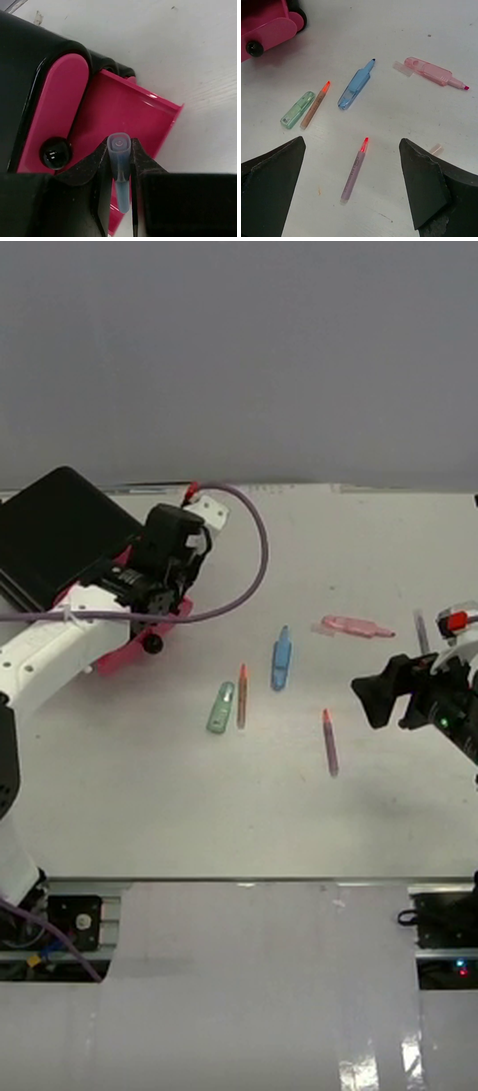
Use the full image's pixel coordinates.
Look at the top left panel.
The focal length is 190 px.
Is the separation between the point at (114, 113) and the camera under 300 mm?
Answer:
yes
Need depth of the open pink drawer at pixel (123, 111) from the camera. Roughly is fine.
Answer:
approximately 236 mm
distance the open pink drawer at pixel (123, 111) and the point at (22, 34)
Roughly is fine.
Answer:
approximately 127 mm
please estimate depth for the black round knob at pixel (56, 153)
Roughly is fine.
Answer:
approximately 175 mm
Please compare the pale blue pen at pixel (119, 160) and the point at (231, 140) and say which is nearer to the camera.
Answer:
the pale blue pen at pixel (119, 160)
